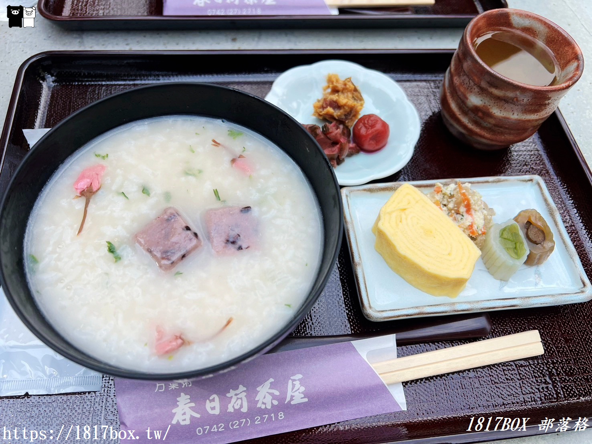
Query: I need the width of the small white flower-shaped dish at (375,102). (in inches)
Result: 3.8 inches
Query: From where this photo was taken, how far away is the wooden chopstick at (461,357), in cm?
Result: 28.2 centimeters
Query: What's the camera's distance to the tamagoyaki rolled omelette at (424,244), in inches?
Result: 11.6 inches
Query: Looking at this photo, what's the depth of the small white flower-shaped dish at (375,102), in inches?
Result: 14.5 inches
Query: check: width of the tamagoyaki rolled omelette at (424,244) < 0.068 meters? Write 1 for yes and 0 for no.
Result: 1
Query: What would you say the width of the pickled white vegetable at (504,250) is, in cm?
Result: 2.5 centimeters
